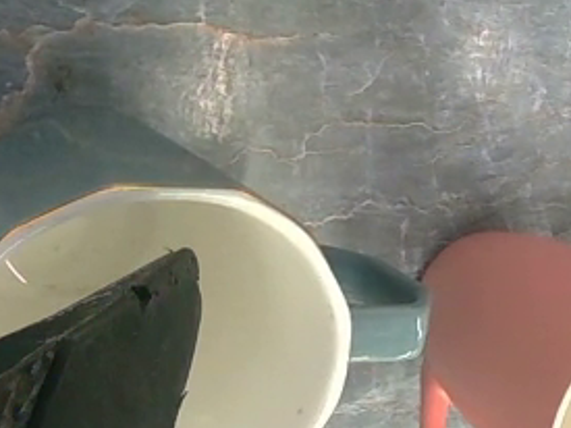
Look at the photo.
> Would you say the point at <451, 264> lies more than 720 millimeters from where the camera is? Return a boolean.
false
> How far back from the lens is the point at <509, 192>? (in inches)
13.0 inches
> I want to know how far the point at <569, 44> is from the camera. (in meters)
0.320 meters
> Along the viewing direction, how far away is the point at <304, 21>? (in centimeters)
27.6 centimeters
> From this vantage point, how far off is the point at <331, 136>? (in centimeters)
29.3 centimeters
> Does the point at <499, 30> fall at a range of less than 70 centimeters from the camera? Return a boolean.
true
